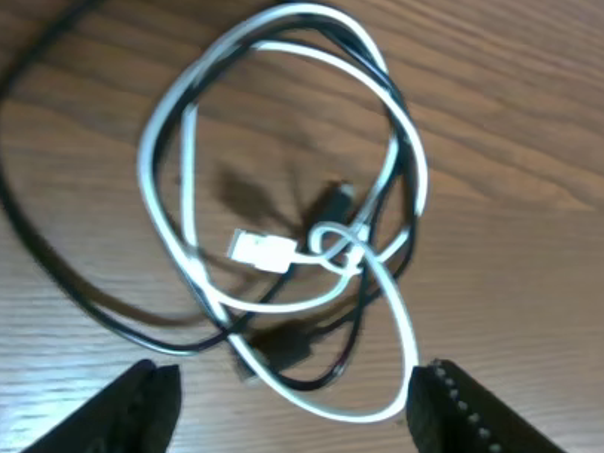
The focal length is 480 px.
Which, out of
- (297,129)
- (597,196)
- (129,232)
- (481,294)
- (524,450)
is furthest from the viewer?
(597,196)

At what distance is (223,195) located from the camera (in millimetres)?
200

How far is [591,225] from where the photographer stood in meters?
0.32

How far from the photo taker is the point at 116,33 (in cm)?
17.4

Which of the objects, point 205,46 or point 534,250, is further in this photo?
point 534,250

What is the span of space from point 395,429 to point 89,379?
0.520 ft

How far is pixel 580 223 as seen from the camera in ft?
1.03

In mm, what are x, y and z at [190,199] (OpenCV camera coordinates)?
(-45, -11, 193)

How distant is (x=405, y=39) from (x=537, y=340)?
0.668ft

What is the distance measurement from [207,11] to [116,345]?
0.14 m

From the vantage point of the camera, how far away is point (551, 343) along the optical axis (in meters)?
0.31

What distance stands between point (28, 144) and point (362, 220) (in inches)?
5.60

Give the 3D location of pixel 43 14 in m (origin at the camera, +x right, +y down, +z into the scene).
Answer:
(-0.089, -0.073, 0.163)

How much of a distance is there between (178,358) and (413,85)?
16.9 cm

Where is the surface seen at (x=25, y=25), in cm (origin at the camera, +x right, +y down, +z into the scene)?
(-9.4, -6.8, 16.1)

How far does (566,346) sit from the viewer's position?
320 millimetres

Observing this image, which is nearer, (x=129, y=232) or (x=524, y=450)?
(x=524, y=450)

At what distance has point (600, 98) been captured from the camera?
0.31 metres

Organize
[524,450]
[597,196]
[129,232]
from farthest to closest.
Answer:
[597,196], [129,232], [524,450]

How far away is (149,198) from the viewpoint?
7.14 inches

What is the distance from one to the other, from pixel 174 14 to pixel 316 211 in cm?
10.1

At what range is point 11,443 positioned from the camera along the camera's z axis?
0.17m

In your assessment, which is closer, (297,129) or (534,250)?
(297,129)
